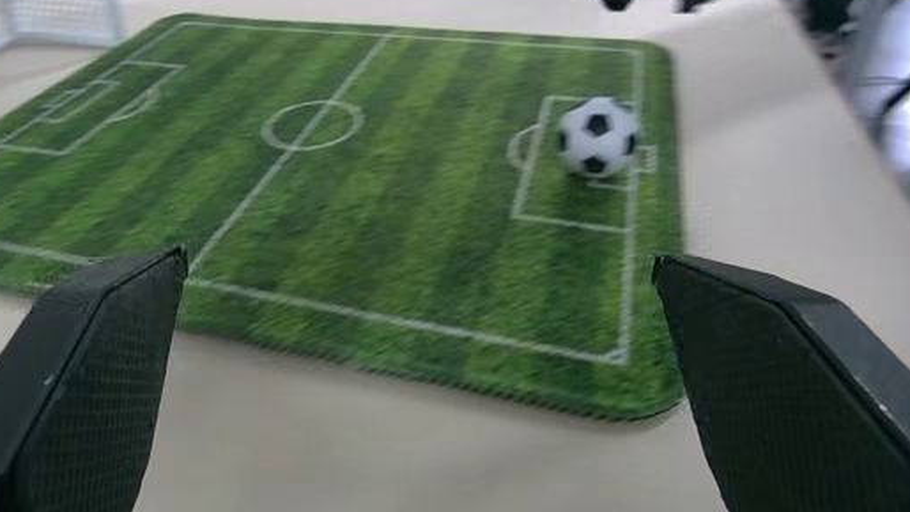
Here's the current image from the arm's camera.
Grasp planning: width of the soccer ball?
2.2 centimetres.

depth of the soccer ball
20.0 centimetres.

